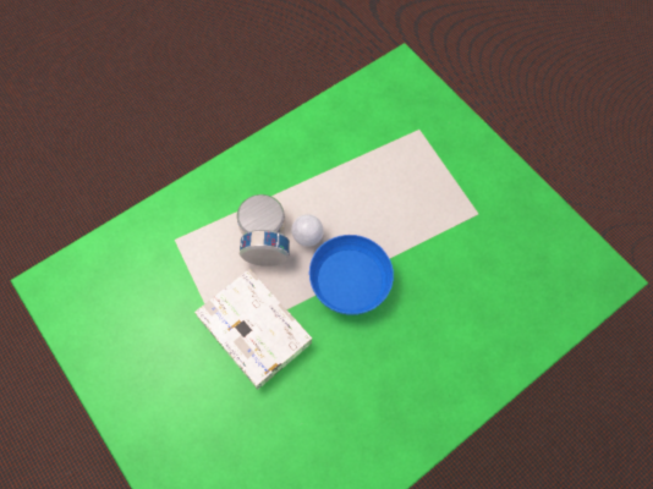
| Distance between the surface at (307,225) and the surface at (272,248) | 8cm |
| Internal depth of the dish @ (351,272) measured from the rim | 3cm |
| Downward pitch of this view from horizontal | 67° |
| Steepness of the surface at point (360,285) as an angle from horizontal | 0° |
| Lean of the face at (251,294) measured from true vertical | 90° |
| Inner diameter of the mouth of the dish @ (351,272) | 14cm |
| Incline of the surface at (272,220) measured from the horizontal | 1° |
